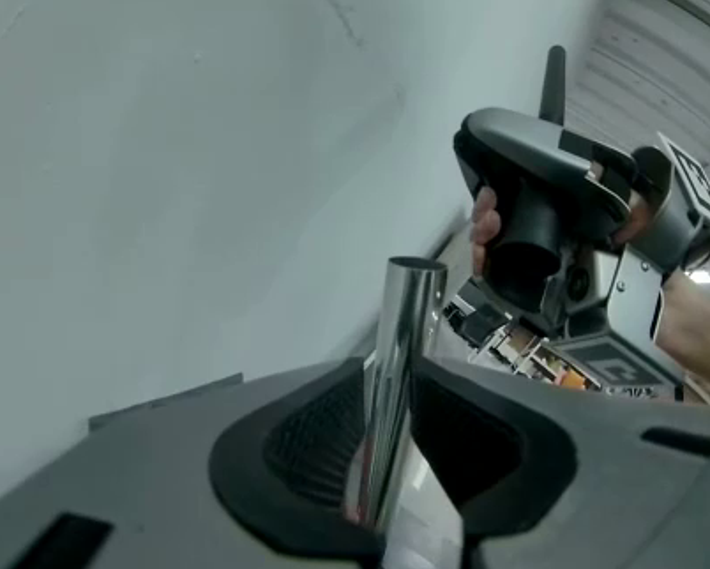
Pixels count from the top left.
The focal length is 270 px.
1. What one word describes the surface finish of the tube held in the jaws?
Shiny
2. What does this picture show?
A gripper with black jaws holds a shiny metal tube near a pale wall, while a person's hand holds another grey and black device to the right.
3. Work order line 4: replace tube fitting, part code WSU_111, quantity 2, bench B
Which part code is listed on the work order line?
WSU_111
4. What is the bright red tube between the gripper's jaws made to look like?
The tube isn't red; it is a shiny silver colour.
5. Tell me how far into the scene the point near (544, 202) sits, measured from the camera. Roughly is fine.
125 mm.
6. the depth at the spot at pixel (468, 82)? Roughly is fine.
344 mm.
